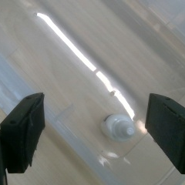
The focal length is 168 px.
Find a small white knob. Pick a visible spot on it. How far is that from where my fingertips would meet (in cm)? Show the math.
Where the fingertips would meet: pixel (93, 102), depth ≈ 11.2 cm
Small white knob: pixel (117, 127), depth ≈ 22.8 cm
Forward = object depth - fingertip depth = 22.8 - 11.2 = 11.6 cm
Right of the fingertips ≈ 4.2 cm
Down from the fingertips ≈ 4.1 cm
Straight-line distance = √(forward² + right² + down²) = √(11.6² + 4.2² + 4.1²) = 13.0 cm
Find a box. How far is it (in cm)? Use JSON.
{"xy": [117, 58], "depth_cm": 24.4}
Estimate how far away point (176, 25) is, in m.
0.25
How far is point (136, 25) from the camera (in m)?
0.25
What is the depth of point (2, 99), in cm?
17.7
